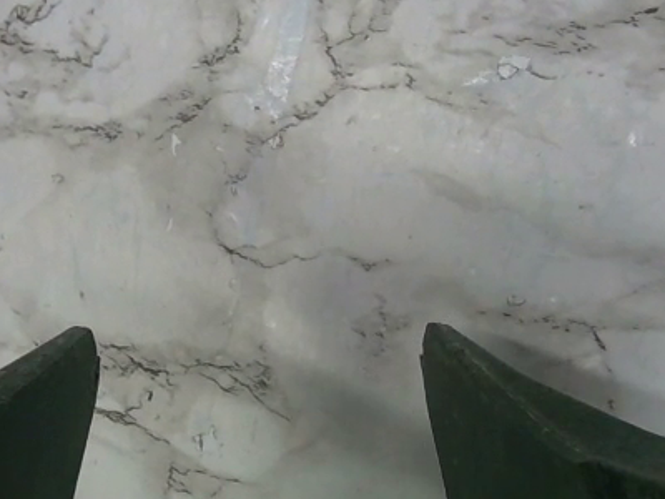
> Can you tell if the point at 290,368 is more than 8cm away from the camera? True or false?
true
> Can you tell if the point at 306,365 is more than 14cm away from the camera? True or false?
true
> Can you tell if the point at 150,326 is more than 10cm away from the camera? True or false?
true
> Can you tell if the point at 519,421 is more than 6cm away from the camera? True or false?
true
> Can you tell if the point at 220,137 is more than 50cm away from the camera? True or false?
false
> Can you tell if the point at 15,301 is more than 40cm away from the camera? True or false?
false
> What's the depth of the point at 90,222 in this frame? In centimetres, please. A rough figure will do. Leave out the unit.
22
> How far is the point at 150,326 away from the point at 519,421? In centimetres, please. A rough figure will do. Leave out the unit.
15
